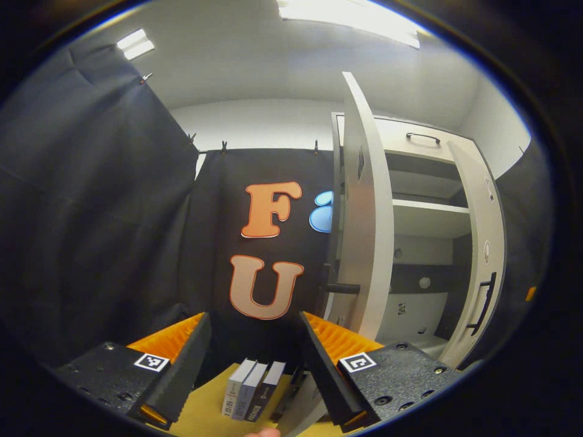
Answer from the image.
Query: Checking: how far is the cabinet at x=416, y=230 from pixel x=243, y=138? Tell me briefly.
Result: About 1.63 meters.
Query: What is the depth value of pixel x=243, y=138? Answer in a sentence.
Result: I'd estimate 1.62 meters.
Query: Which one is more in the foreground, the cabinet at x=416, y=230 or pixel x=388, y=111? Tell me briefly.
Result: Should be the cabinet at x=416, y=230.
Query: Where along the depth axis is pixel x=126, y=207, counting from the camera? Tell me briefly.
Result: About 0.43 meters.
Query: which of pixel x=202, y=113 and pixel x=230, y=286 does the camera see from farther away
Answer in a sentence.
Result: My answer is pixel x=202, y=113.
